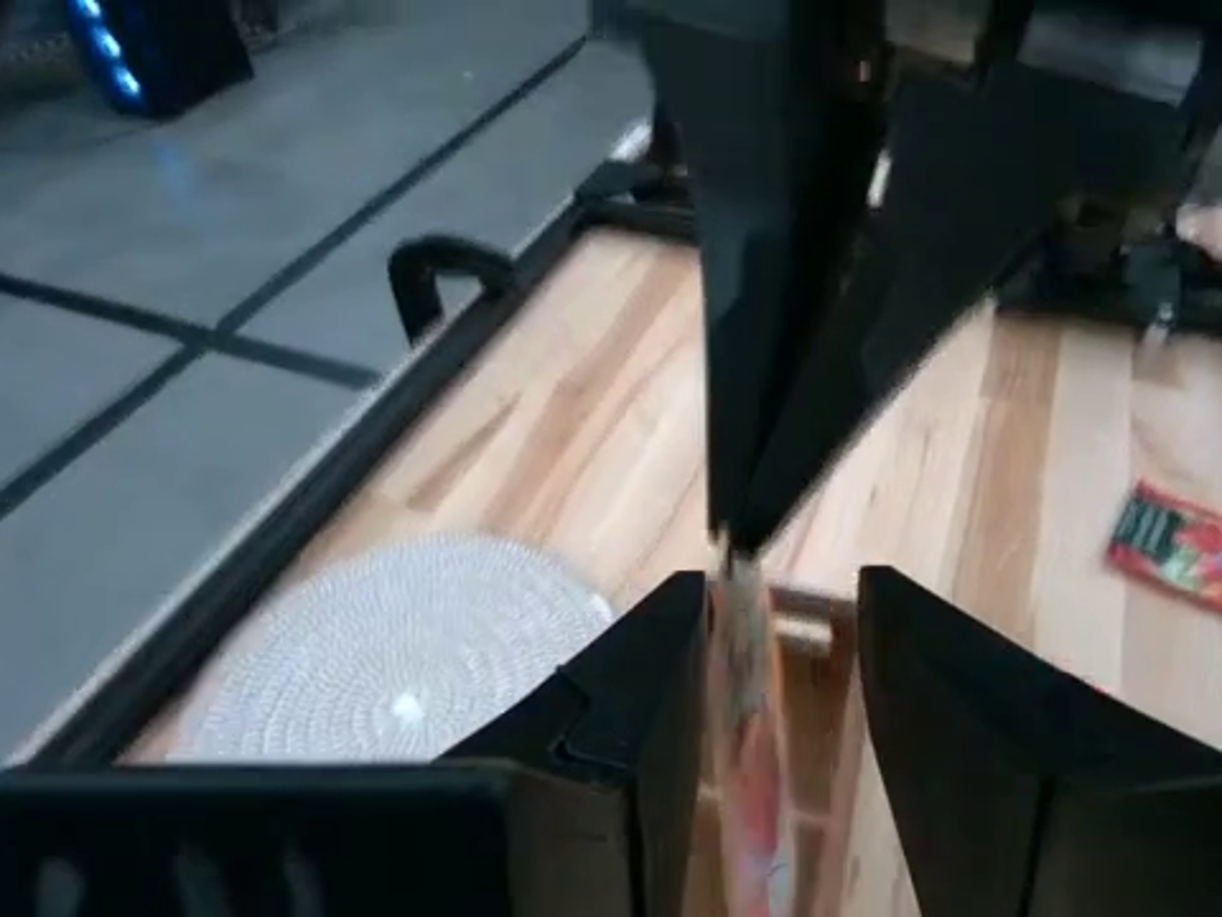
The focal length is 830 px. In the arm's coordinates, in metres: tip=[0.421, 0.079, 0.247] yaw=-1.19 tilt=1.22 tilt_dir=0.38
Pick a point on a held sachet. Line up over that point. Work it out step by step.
Held sachet: at (747, 762)
Where the gripper would land: (779, 732)
Gap right in the picture ≈ -0.006 m
Gap up in the picture ≈ -0.006 m
Picture right, in the arm's axes = (cos(yaw), sin(yaw)) = (cos(-1.19), sin(-1.19)) = (0.372, -0.928)
Picture up, in the arm's axes = (-sin(yaw), cos(yaw)) = (0.928, 0.372)
Move = gap right × picture right + gap up × picture up = -0.006 × (0.372, -0.928) + (-0.006) × (0.928, 0.372) = (-0.008, 0.003) m
Goal = tip + move = (0.421, 0.079) + (-0.008, 0.003) = (0.413, 0.082) m
Distance to move = √((-0.008)² + 0.003²) = 0.009 m
Lined up to begin with (within 0.02 m)? 0.009 < 0.02, so yes
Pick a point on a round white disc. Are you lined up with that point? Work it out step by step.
Round white disc: at (390, 648)
Where the gripper would land: (779, 732)
Gap right in the picture ≈ -0.161 m
Gap up in the picture ≈ 0.163 m
Picture right, in the arm's axes = (cos(yaw), sin(yaw)) = (cos(-1.19), sin(-1.19)) = (0.372, -0.928)
Picture up, in the arm's axes = (-sin(yaw), cos(yaw)) = (0.928, 0.372)
Move = gap right × picture right + gap up × picture up = -0.161 × (0.372, -0.928) + 0.163 × (0.928, 0.372) = (0.091, 0.210) m
Goal = tip + move = (0.421, 0.079) + (0.091, 0.210) = (0.512, 0.289) m
Distance to move = √(0.091² + 0.210²) = 0.229 m
Lined up (within 0.02 m)? 0.229 ≥ 0.02, so no
